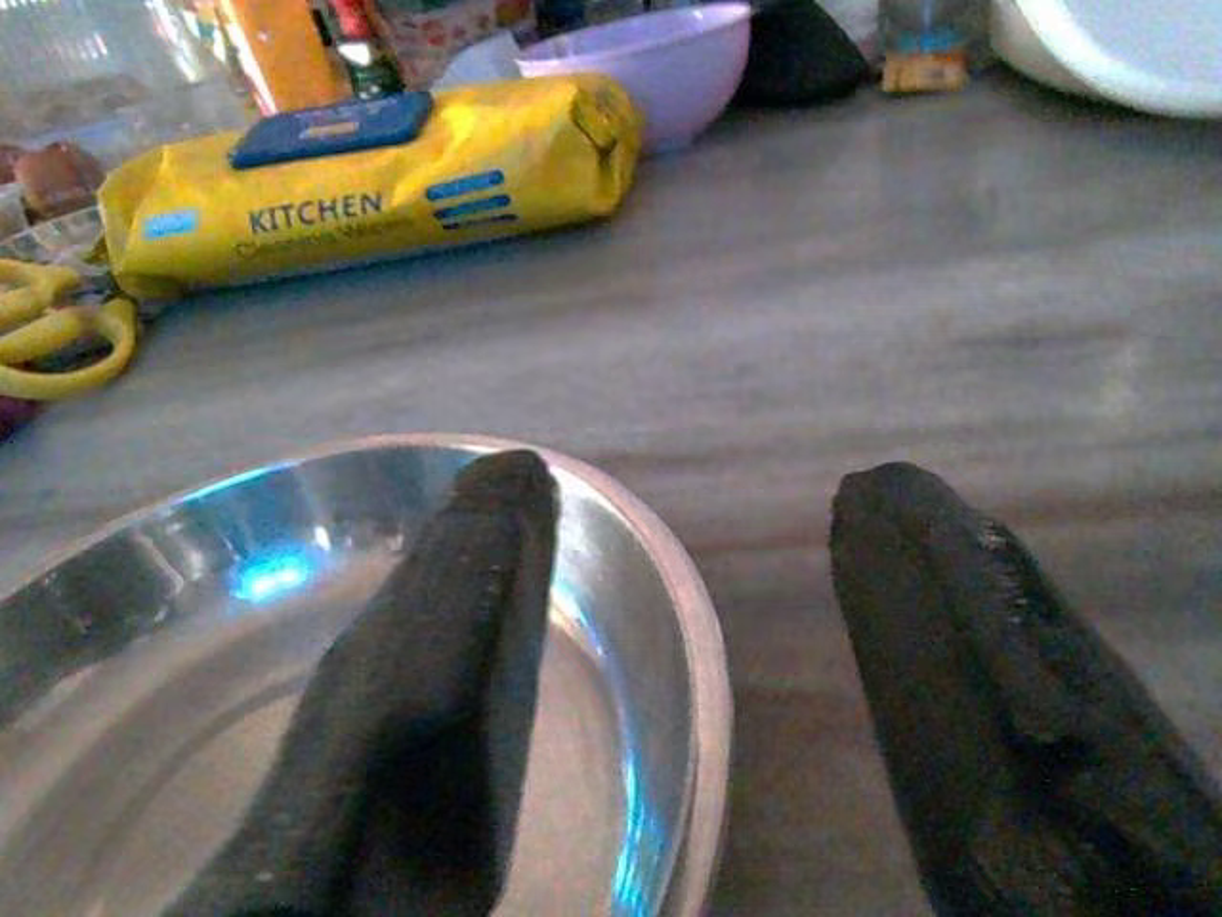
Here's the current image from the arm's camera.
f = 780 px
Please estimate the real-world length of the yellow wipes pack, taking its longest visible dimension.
Approximately 24.6cm.
